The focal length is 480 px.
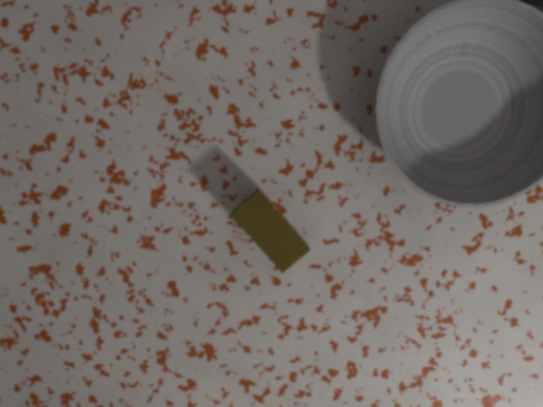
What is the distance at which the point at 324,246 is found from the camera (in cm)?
41.8

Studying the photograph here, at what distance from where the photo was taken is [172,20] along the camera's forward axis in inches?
15.65

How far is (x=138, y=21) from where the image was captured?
15.63 inches

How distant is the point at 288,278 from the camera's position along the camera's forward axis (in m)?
0.420

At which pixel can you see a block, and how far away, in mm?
[270,230], 381 mm

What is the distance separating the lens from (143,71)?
401 millimetres

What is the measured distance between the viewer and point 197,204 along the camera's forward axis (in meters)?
0.412

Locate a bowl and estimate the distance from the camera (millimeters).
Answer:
(479, 100), 405 millimeters

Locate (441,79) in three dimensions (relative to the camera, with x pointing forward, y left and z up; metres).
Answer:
(0.402, -0.139, 0.100)

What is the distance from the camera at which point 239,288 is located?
16.55 inches

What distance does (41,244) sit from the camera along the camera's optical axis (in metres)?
0.413
